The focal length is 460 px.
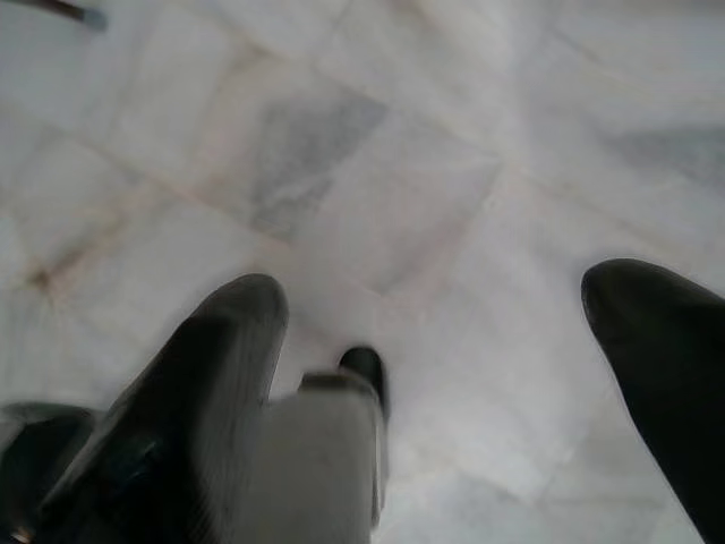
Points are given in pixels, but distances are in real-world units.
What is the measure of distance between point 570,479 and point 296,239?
1.594 ft

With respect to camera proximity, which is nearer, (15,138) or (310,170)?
(310,170)

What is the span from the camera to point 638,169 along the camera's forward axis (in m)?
0.597

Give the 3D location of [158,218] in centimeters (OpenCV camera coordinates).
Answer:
(-30.9, -7.0, 69.0)

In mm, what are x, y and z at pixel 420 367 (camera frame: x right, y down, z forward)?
(80, 140, 617)

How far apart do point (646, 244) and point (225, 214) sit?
0.579 meters

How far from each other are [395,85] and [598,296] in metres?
0.612

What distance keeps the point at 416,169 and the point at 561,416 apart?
0.382 m

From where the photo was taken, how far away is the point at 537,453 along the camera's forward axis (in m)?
0.592

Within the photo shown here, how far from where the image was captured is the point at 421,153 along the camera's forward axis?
2.091ft

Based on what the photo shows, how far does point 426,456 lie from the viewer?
1.997 feet

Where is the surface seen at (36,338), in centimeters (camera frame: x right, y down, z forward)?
(-50.3, 11.5, 70.1)

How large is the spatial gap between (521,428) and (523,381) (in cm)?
6.2

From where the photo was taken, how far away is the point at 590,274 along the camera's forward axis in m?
0.102

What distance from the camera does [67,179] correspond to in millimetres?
759

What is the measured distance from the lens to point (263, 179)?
66.8cm

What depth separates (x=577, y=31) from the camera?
620 mm

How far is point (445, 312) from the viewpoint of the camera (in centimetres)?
61.8

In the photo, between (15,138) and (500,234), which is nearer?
(500,234)

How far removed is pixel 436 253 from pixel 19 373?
0.662 meters
